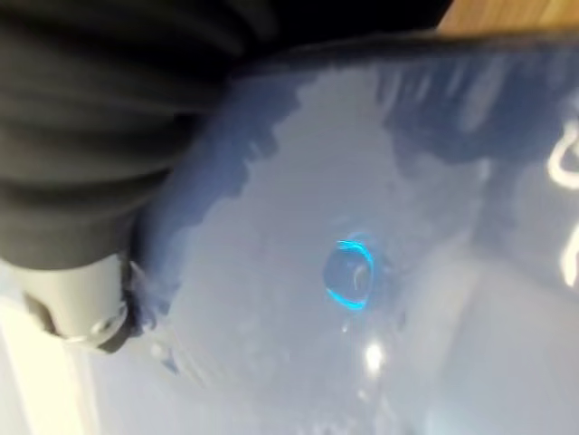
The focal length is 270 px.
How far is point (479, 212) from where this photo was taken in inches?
3.34

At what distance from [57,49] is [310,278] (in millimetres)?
120

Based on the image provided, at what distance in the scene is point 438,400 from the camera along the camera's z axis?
98 millimetres

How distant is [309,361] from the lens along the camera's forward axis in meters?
0.112

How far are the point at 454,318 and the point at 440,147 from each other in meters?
0.056

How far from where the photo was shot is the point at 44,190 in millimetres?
79

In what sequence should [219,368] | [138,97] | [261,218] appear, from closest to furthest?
[138,97] < [261,218] < [219,368]

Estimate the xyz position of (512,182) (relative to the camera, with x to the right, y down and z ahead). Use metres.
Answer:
(0.068, -0.013, 0.080)

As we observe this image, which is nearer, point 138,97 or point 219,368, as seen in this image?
point 138,97

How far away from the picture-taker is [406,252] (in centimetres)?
9.3

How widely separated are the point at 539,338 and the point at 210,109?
128 mm

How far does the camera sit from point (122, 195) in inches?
3.44

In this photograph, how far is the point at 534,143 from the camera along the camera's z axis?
3.02 inches

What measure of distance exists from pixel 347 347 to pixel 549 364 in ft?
0.214

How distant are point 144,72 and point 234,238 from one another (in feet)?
0.209

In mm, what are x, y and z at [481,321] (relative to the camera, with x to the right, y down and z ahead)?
(65, 30, 89)

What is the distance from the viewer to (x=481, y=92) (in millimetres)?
79

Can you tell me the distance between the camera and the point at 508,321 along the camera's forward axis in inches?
3.38

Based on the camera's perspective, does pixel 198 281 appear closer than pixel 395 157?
No

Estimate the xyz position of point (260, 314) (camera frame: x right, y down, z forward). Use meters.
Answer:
(-0.009, 0.037, 0.117)

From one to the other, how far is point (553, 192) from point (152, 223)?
0.151 m

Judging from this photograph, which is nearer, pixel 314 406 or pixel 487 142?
pixel 487 142

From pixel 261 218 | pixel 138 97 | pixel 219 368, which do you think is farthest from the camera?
pixel 219 368
